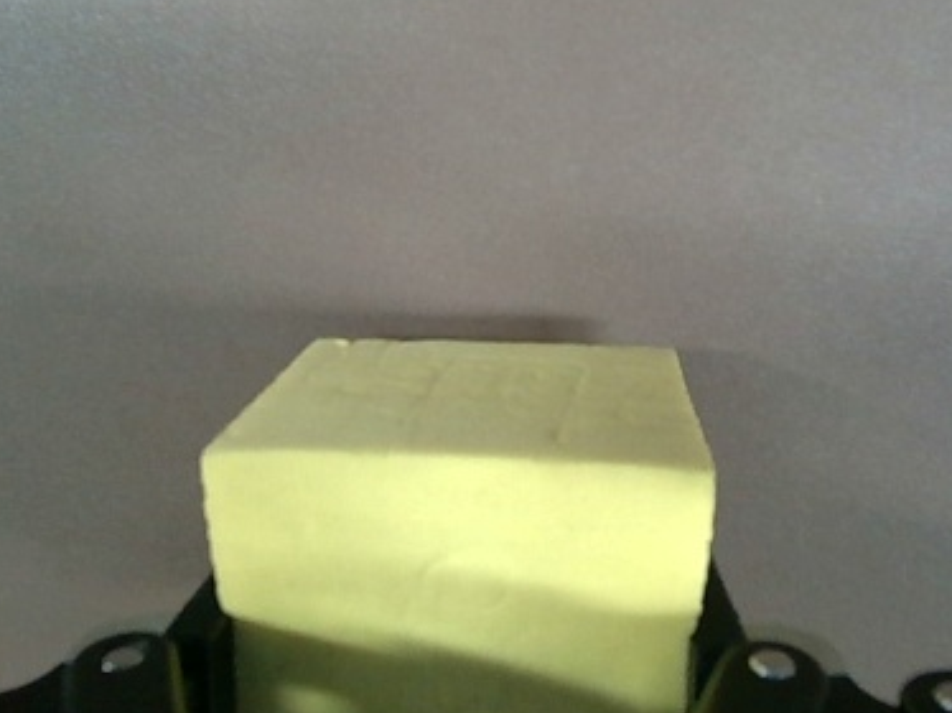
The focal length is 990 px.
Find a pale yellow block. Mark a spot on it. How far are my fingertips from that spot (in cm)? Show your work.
Where the fingertips would meet: pixel (475, 598), depth ≈ 16.4 cm
Pale yellow block: pixel (459, 530), depth ≈ 11.8 cm
Forward = object depth − fingertip depth = 11.8 − 16.4 = -4.6 cm
Right of the fingertips ≈ 0.1 cm
Down from the fingertips ≈ -2.6 cm
Total distance = √(forward² + right² + down²) = √((-4.6)² + 0.1² + (-2.6)²) = 5.3 cm
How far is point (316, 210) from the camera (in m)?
0.198
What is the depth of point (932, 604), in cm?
20.7
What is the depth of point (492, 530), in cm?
11.7
